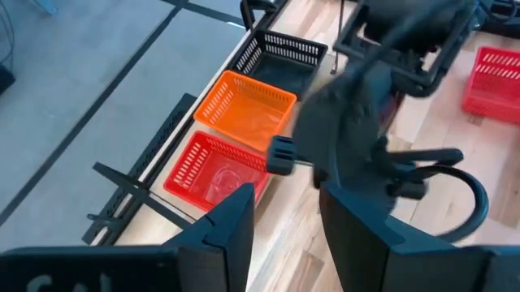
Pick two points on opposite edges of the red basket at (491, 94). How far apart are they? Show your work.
Real size ≈ 12.4 cm
Edges: (490, 116), (502, 49)
Size in the image = √((502 - 490)² + (116 - 49)²) = 68 px
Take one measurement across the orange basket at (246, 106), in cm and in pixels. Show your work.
Real size ≈ 12.0 cm
Edges: (231, 136), (258, 81)
Size in the image = √((258 - 231)² + (136 - 81)²) = 61 px
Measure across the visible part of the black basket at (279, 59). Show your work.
Real size ≈ 14.7 cm
Edges: (248, 43), (315, 73)
Size in the image = √((315 - 248)² + (73 - 43)²) = 73 px
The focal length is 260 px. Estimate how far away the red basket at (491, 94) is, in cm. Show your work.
Depth = focal length × real size / size in the image = 260 × 12.4 / 68 = 47.4 cm
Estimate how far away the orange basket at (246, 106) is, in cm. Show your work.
Depth = focal length × real size / size in the image = 260 × 12.0 / 61 = 51.1 cm
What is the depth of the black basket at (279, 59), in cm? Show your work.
Depth = focal length × real size / size in the image = 260 × 14.7 / 73 = 52.4 cm
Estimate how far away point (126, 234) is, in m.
0.514
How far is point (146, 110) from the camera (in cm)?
170.3
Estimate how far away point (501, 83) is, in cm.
48.6
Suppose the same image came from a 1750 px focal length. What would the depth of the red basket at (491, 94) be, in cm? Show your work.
Depth = focal length × real size / size in the image = 1750 × 12.4 / 68 = 319.1 cm
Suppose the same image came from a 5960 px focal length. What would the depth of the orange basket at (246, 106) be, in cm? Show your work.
Depth = focal length × real size / size in the image = 5960 × 12.0 / 61 = 1172.5 cm
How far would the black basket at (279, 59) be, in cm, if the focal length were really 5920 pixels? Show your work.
Depth = focal length × real size / size in the image = 5920 × 14.7 / 73 = 1192.1 cm
